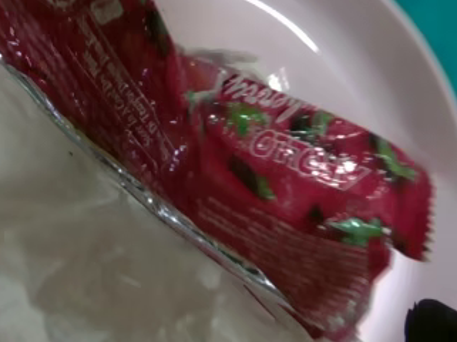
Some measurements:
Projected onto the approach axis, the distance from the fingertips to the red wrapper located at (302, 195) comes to 1.3 inches.
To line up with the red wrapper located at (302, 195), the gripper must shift right.
